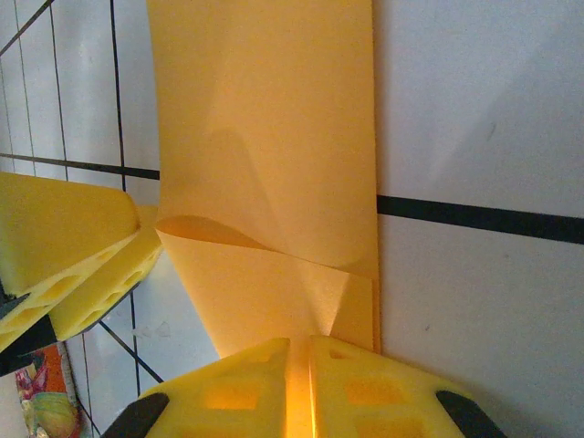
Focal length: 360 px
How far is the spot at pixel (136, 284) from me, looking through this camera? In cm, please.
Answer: 17.0 cm
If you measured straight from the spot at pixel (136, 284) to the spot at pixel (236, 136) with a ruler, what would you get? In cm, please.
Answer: 10.1 cm
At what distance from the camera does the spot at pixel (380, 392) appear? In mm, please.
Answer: 71 mm
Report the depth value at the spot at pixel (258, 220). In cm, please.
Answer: 10.6 cm
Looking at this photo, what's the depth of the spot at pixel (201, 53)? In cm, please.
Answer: 11.5 cm
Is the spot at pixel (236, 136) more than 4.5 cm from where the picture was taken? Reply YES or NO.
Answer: YES
